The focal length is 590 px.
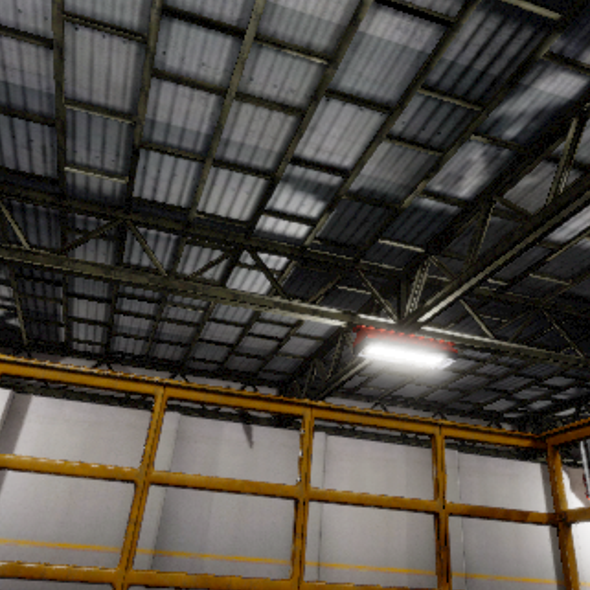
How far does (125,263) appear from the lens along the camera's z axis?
36.1 ft

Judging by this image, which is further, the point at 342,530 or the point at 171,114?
the point at 342,530

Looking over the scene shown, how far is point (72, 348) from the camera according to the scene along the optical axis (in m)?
15.8

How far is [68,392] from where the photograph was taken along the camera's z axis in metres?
15.5

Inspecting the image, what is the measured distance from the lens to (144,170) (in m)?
8.25

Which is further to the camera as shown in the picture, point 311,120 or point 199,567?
point 199,567

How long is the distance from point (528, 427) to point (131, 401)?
1182 cm

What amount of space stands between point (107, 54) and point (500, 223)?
5.98 m

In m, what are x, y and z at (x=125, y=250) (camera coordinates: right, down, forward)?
(-2.94, -0.86, 10.59)

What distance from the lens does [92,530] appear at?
14.7 m

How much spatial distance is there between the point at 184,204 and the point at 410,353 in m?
4.30

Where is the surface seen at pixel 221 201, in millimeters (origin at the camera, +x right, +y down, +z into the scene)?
(-1090, -1459, 8832)

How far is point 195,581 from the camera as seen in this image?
3.76 metres

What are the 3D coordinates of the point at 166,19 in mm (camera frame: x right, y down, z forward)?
(-1328, -2841, 5716)

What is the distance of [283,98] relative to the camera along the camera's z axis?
21.8ft

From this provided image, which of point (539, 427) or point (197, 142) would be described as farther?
point (539, 427)

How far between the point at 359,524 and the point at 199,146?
1206 cm

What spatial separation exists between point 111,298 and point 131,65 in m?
7.00

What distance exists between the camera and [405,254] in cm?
987

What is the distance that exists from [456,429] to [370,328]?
205 inches

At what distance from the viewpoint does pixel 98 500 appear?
14975mm

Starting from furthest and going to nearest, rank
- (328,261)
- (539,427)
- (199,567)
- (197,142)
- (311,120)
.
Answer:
(539,427) → (199,567) → (328,261) → (197,142) → (311,120)

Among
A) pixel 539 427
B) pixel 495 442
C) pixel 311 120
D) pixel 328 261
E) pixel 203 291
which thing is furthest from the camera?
pixel 539 427
